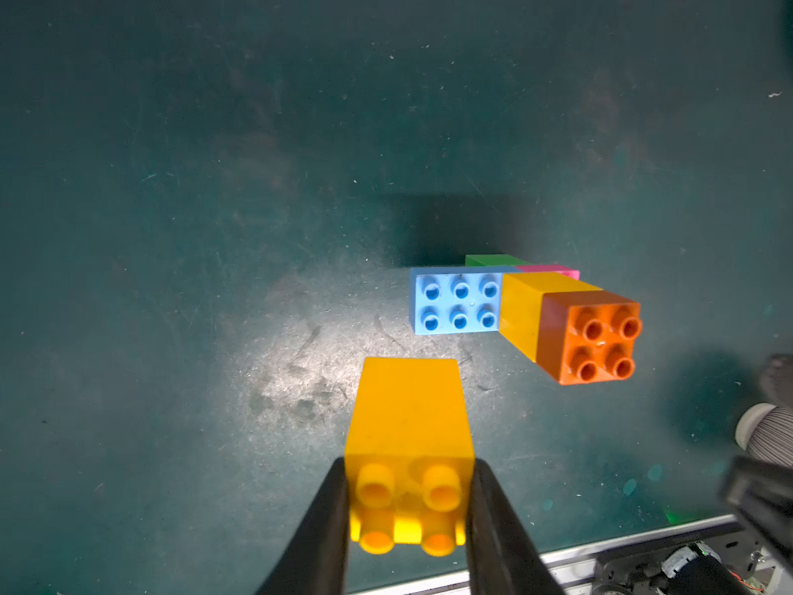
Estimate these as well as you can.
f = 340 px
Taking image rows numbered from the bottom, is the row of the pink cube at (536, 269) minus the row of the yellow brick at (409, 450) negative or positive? positive
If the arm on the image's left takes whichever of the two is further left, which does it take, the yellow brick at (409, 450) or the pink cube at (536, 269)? the yellow brick
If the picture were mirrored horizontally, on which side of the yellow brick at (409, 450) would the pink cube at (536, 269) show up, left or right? left
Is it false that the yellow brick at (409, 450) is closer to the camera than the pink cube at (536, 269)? no
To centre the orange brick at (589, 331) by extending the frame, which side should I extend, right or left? right
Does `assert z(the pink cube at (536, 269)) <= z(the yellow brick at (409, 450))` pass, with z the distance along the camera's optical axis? no
